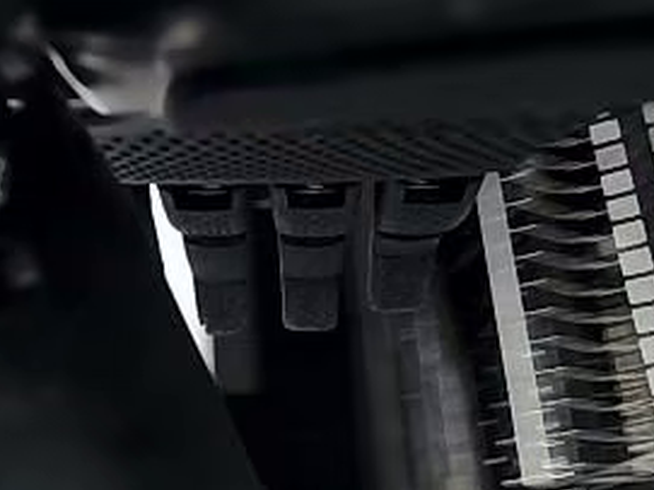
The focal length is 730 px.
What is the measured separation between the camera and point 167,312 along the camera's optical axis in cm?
6.3

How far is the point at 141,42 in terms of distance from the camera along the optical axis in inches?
2.09

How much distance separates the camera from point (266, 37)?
0.176ft

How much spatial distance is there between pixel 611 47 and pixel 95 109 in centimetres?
3.8

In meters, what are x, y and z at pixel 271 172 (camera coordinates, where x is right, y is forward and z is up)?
(-0.007, 0.087, 0.008)

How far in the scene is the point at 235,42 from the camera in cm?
5.4

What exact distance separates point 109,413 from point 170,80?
0.026m

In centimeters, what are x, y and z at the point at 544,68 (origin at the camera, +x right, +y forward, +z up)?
(1.6, 5.8, 1.2)

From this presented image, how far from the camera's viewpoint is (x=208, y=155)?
0.250ft

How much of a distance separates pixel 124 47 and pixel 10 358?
0.077 feet

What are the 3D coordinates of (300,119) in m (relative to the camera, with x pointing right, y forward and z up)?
(-0.002, 0.064, 0.010)

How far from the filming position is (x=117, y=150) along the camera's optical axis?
72 millimetres

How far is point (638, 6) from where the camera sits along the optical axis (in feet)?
0.175

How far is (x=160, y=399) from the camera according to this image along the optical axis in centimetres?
5.9

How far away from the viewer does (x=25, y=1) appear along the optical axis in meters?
0.049

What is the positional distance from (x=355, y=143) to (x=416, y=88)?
0.020 m
